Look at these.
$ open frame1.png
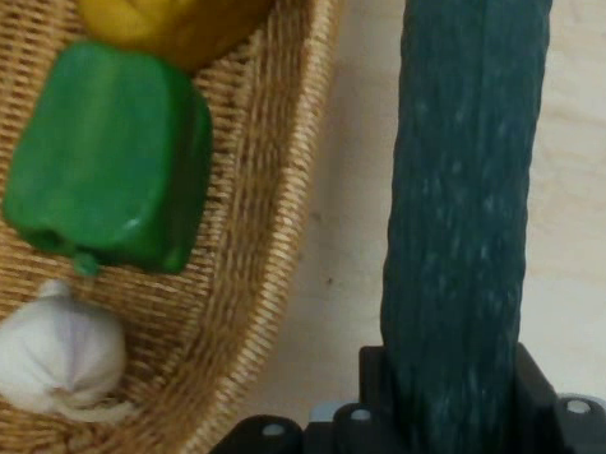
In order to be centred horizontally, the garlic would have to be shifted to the right.
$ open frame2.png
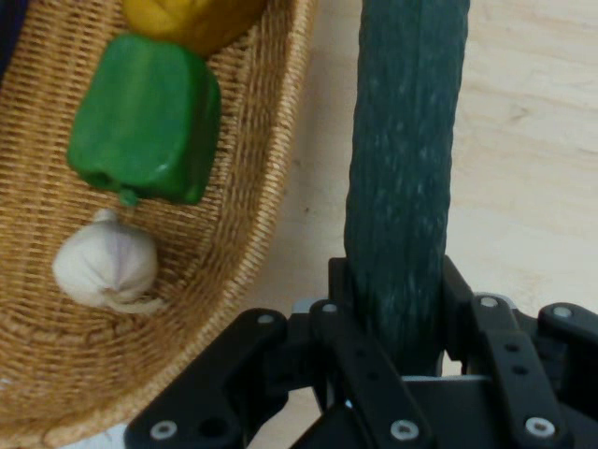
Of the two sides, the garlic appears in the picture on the left.
